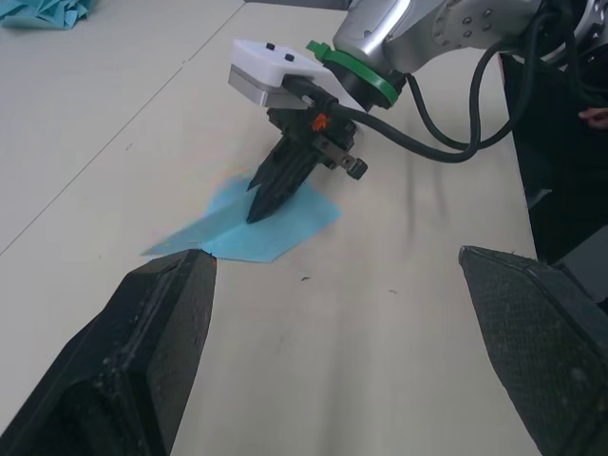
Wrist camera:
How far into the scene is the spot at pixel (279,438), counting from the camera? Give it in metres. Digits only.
0.193
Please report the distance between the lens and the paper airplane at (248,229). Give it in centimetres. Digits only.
29.1
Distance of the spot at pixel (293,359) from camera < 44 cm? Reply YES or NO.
YES
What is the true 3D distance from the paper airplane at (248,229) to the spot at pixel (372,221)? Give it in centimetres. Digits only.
9.8
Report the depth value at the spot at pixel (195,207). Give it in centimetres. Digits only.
30.8
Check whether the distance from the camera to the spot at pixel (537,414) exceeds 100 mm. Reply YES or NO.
NO
